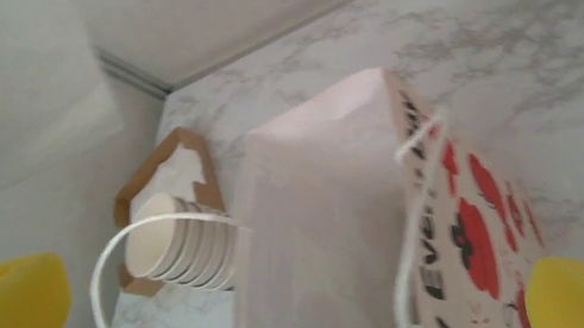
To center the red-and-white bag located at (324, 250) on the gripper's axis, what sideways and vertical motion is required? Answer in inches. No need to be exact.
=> right by 1 in, down by 7 in
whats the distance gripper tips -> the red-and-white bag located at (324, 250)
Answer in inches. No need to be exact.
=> 10 in
